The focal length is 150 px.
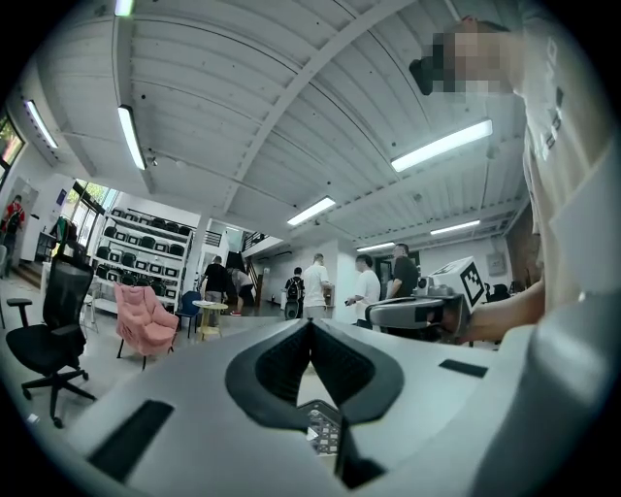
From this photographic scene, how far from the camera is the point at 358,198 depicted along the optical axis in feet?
8.834

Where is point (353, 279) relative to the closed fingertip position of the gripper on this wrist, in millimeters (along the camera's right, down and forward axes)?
(1487, 1002, 4639)

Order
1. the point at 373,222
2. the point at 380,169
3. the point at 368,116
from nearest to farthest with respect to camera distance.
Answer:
the point at 368,116 → the point at 380,169 → the point at 373,222

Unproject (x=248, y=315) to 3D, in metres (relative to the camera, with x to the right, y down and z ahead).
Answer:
(-1.594, 1.816, 3.537)

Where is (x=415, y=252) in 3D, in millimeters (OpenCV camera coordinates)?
(3931, 193, 4721)

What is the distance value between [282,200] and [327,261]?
8.515 ft

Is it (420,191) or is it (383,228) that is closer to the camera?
(420,191)

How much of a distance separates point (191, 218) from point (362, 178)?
595.4cm

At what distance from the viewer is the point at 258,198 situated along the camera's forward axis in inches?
113.19

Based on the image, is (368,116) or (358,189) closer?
(368,116)

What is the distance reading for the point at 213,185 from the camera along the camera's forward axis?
8.045ft

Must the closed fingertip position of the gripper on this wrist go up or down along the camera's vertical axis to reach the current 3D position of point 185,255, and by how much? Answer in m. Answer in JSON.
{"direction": "down", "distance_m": 0.108}

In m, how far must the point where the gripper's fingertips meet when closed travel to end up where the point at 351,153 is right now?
2.189

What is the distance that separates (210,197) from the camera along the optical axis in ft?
9.240

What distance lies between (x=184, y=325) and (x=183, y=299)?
22.45 inches

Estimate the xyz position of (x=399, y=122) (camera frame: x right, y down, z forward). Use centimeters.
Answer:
(102.0, -141.5, 120.2)

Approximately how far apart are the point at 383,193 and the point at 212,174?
9.408 ft

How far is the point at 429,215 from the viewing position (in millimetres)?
2920

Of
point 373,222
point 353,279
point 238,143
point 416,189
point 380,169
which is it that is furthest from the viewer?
point 353,279

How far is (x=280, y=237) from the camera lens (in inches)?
171.25

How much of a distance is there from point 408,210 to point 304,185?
2.333 meters

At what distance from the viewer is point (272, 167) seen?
81.96 inches

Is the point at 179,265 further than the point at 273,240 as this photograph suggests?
No

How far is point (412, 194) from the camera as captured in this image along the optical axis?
2.346 meters

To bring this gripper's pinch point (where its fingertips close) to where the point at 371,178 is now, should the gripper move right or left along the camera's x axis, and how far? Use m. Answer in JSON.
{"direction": "right", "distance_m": 0.996}

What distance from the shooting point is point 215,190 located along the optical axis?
259.7 centimetres

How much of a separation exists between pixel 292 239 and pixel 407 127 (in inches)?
155.96
